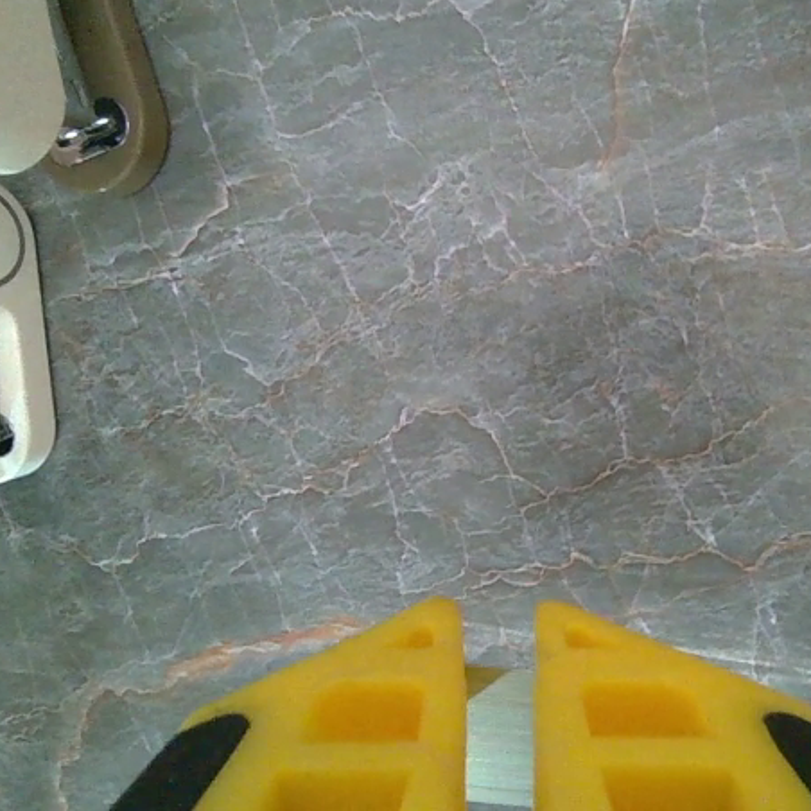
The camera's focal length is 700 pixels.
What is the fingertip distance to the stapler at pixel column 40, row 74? 11.6 cm
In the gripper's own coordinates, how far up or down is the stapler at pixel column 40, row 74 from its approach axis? up: 6.7 cm
